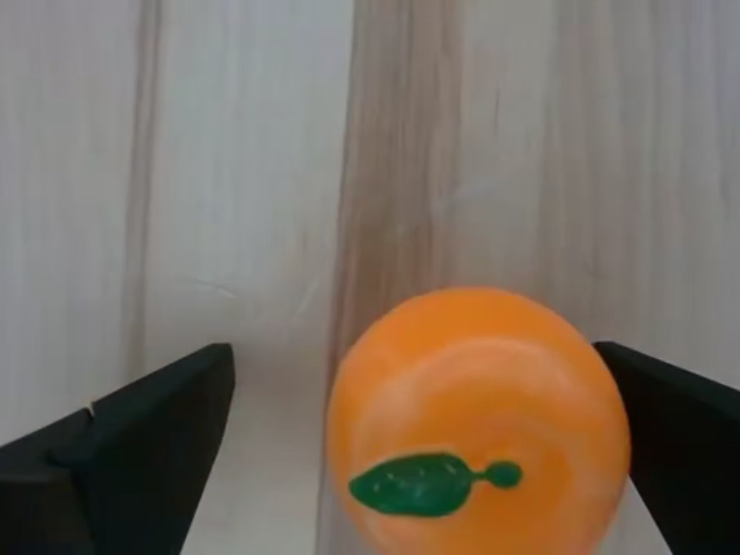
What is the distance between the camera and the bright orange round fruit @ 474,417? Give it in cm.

That's 7.9cm.

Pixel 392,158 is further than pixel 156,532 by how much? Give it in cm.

Pixel 392,158 is farther by 4.1cm.

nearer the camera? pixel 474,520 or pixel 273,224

Pixel 474,520 is the nearer one.

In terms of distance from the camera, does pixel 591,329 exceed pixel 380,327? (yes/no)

yes

